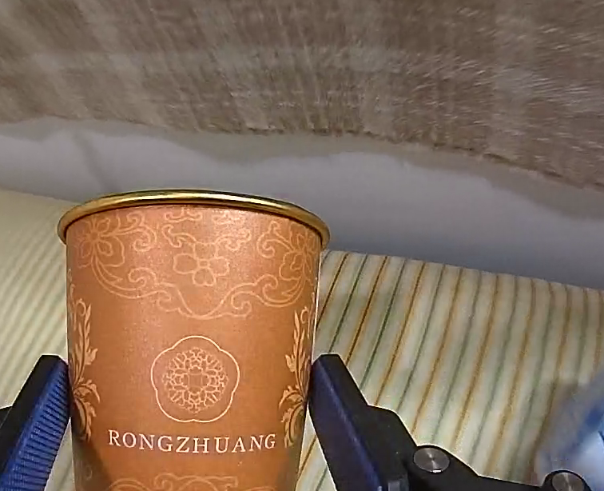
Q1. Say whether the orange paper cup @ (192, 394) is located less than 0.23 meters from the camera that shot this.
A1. yes

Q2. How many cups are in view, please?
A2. Just one cup.

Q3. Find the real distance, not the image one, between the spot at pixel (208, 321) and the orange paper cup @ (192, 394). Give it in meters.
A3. 0.015

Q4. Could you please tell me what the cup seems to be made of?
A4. The cup seems to be made of paper.

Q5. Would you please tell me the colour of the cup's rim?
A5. The rim of the cup is gold.

